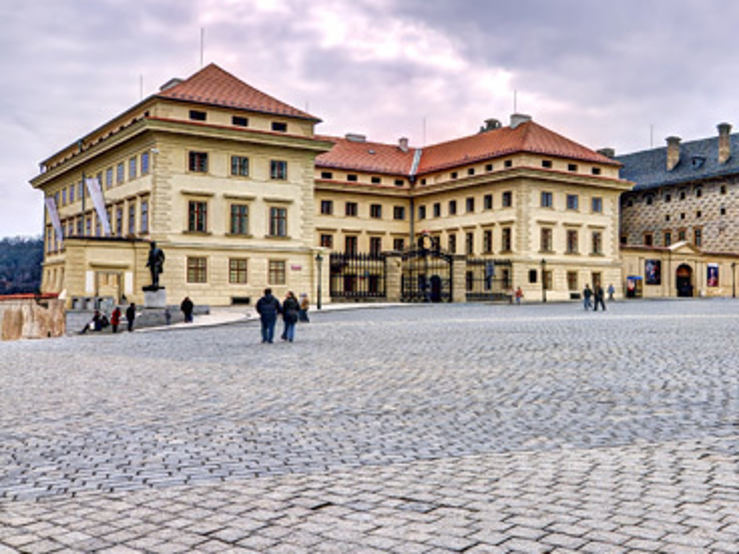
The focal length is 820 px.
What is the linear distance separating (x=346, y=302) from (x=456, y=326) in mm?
27846

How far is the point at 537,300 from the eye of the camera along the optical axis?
55.5m

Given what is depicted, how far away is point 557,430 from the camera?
24.1ft

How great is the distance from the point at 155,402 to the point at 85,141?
2170 inches

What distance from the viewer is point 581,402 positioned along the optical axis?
9.01 metres

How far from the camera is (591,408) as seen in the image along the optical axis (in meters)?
8.55

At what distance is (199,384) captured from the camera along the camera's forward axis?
11.9m

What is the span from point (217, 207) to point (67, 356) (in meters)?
28.6

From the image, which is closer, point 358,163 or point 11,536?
point 11,536

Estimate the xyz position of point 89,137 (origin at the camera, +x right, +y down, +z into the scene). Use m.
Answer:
(-19.56, -9.95, 60.59)

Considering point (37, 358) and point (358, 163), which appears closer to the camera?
point (37, 358)

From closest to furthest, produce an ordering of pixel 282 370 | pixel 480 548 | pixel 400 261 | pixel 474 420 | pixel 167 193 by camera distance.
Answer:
pixel 480 548 → pixel 474 420 → pixel 282 370 → pixel 167 193 → pixel 400 261

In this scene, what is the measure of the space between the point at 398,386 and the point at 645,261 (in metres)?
56.3

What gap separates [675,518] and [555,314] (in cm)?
3092

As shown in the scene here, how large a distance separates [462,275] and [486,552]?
52.6m

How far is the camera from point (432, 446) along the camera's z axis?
6820mm

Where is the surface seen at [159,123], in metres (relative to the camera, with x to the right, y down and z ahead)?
(-10.84, -8.11, 44.39)

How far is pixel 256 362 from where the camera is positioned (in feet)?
50.2

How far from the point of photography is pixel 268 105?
48.9 meters

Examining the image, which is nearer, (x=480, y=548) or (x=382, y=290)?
(x=480, y=548)

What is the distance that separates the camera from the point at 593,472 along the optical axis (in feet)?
18.6

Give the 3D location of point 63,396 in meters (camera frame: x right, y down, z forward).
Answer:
(-3.86, 1.51, 11.11)

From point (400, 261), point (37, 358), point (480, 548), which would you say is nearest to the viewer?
point (480, 548)
